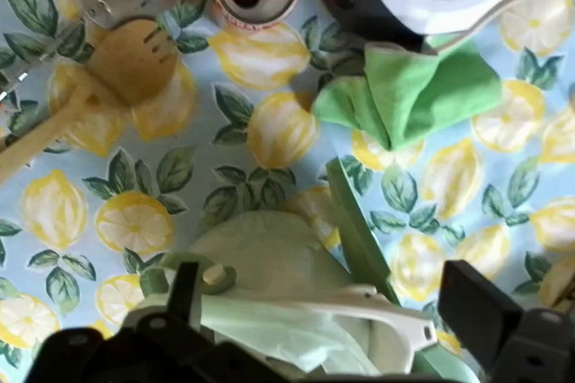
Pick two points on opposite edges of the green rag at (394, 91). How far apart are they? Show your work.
True span ~ 14.7 cm
Opposite edges: (331, 121), (478, 53)
Span in the image = sqrt((478 - 331)**2 + (121 - 53)**2) = 162 px
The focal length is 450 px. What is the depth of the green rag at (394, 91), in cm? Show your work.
Distance from the camera = focal length * true span / span in the image = 450 * 14.7 / 162 = 40.8 cm
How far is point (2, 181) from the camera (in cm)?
45.4
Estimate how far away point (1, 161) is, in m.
0.445
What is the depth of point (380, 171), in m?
0.471
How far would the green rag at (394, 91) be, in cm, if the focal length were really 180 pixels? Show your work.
Distance from the camera = focal length * true span / span in the image = 180 * 14.7 / 162 = 16.3 cm
